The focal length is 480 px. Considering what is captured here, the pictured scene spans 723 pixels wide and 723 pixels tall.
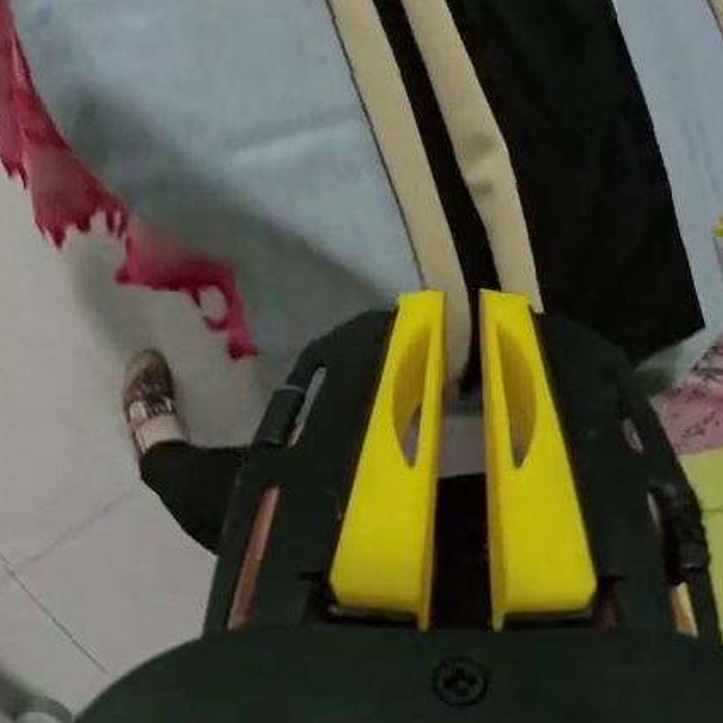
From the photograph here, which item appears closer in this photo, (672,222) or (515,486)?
(515,486)

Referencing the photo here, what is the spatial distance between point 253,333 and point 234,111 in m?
0.18

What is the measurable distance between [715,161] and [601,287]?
1.173ft

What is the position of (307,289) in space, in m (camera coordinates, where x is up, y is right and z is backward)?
(0.041, -0.032, -0.276)

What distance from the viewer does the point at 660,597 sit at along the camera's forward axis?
5.5 cm

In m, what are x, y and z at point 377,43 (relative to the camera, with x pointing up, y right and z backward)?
(0.166, 0.002, -0.220)

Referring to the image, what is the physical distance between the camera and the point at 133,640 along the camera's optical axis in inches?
36.94

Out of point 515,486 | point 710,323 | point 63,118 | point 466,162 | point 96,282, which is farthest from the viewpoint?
point 96,282

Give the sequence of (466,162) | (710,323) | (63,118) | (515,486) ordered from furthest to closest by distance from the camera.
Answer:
1. (710,323)
2. (466,162)
3. (63,118)
4. (515,486)

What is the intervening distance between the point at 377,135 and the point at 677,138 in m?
0.39

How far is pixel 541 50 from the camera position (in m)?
0.27

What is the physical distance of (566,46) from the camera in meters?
0.29

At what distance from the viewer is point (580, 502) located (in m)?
0.07

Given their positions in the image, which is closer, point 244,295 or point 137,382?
point 244,295

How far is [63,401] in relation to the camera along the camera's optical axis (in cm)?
88.8

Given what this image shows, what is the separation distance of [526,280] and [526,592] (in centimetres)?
22.3

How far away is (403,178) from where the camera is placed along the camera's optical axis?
235 mm

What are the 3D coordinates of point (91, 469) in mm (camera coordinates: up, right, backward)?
(-227, -558, -916)

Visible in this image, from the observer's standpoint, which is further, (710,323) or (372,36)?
(710,323)

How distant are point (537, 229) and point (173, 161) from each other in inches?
8.43

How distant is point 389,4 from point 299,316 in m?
0.20

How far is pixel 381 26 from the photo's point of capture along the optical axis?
0.22 m

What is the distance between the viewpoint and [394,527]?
0.238ft
